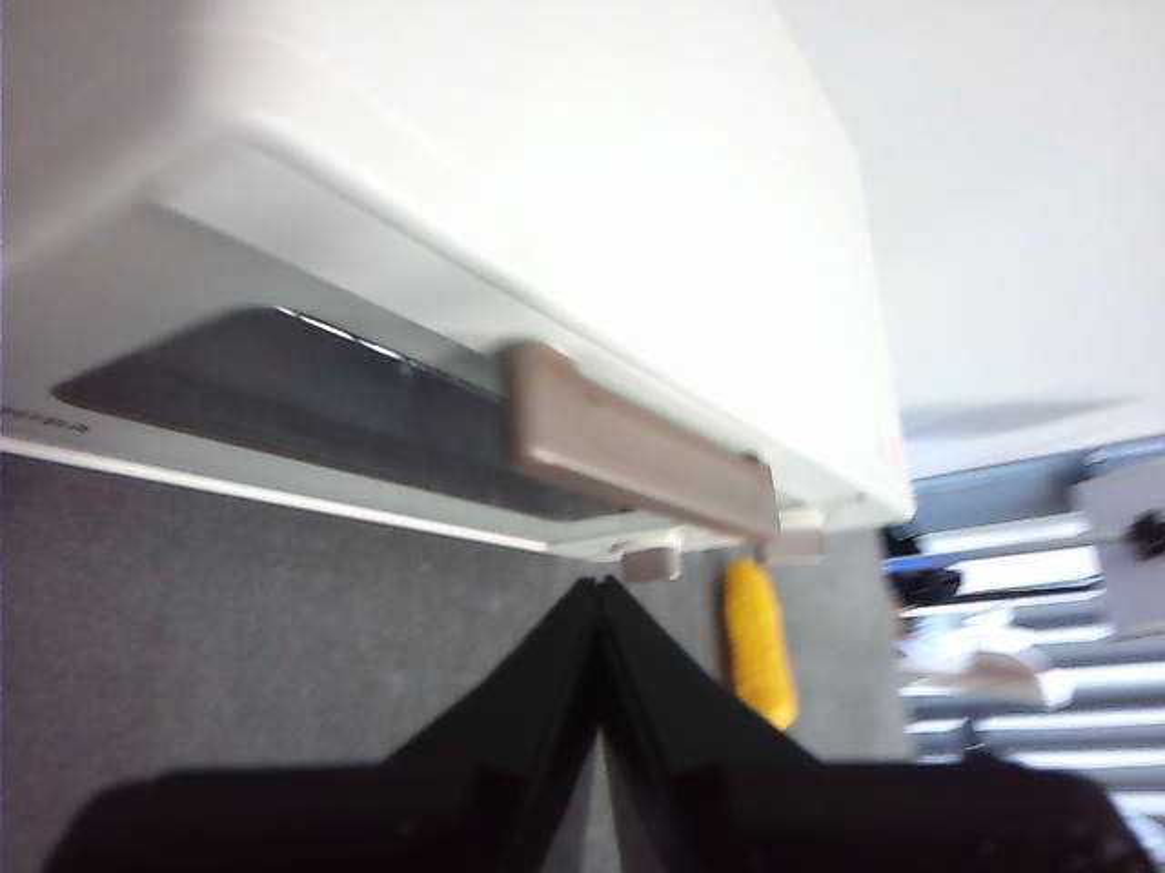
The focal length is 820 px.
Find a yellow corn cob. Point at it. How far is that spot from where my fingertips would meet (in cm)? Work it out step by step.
Where the fingertips would meet: pixel (602, 636), depth ≈ 12.3 cm
Yellow corn cob: pixel (761, 668), depth ≈ 61.3 cm
Ahead = object depth - fingertip depth = 61.3 - 12.3 = 49.0 cm
Right of the fingertips ≈ 12.2 cm
Down from the fingertips ≈ 14.1 cm
Straight-line distance = sqrt(ahead^2 + right^2 + down^2) = sqrt(49.0^2 + 12.2^2 + 14.1^2) = 52.4 cm
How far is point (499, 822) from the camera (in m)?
0.064
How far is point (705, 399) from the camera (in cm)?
22.2
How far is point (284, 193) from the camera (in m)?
0.128
